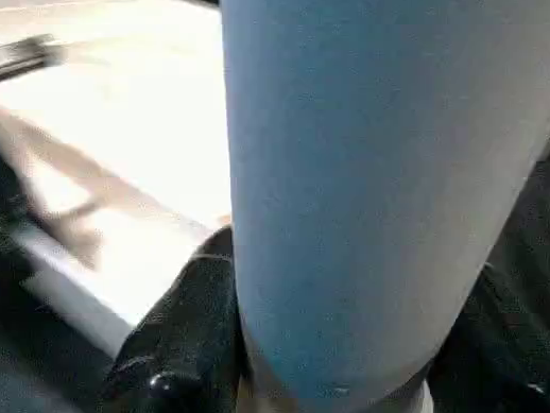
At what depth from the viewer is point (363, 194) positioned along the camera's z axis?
0.051 m

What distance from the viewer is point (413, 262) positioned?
0.184 feet

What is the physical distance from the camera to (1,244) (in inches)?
8.17

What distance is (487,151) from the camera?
0.048 meters

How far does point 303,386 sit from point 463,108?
0.178 feet

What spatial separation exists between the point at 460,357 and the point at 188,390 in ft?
0.151

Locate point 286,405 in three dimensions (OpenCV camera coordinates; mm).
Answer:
(2, 38, 78)

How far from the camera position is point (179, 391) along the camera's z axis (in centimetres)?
5.8

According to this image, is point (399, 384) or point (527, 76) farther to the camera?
point (399, 384)

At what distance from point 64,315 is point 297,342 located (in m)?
0.156

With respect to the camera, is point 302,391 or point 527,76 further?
point 302,391

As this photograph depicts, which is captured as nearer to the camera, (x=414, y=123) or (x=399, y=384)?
(x=414, y=123)

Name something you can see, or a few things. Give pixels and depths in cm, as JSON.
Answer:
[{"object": "tube", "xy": [383, 168], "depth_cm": 4.9}]

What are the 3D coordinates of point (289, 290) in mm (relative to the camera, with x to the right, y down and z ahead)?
(2, 13, 63)

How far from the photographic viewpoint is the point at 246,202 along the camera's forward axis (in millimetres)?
62

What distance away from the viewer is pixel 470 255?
59mm

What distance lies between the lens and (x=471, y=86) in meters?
0.043
